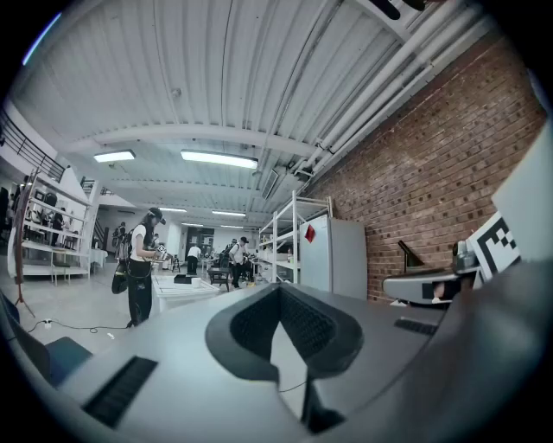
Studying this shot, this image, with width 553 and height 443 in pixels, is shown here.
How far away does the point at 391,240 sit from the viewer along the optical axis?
3.255 feet

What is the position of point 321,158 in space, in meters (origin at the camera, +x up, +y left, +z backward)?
(0.939, -0.670, -1.789)

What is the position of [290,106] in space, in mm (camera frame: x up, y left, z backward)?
(1436, -171, -1321)

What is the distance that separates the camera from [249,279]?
11.552 ft

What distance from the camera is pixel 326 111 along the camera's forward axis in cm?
133.1

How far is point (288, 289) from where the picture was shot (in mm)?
95

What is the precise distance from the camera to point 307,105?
1.295m

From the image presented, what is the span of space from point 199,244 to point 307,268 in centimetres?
402.7

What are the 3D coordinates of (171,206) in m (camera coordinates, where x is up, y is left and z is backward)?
(0.513, 3.582, -3.715)

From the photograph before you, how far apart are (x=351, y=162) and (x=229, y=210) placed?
12.264ft

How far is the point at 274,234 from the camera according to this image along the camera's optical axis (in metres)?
2.453

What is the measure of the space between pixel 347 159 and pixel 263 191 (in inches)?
77.85

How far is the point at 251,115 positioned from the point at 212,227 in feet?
12.248

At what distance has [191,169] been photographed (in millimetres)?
2415

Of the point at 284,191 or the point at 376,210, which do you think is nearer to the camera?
the point at 376,210

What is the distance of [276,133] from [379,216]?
1777 millimetres

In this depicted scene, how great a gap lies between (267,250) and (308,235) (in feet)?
6.302

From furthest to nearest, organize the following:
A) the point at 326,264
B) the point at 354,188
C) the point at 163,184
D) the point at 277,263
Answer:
the point at 163,184
the point at 277,263
the point at 354,188
the point at 326,264

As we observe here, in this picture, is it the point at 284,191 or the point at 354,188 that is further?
the point at 284,191

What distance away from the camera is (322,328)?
5.8cm

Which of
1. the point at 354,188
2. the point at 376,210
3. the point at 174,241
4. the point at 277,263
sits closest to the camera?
the point at 376,210

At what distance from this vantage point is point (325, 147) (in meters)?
1.488

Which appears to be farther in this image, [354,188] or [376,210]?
[354,188]
